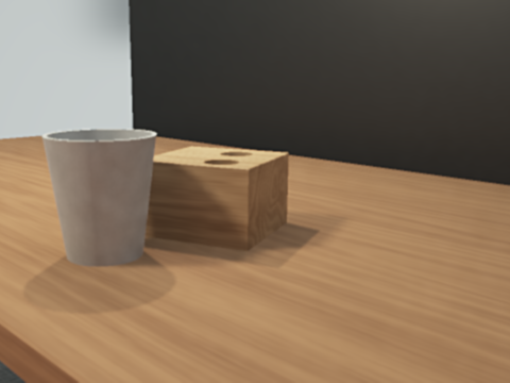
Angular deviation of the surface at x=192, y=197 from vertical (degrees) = 0
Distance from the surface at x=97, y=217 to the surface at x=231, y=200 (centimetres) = 11.2
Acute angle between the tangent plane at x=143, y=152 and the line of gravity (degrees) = 8
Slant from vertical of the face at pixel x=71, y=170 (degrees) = 8
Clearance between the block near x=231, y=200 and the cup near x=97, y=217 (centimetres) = 1.7
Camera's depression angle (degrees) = 12
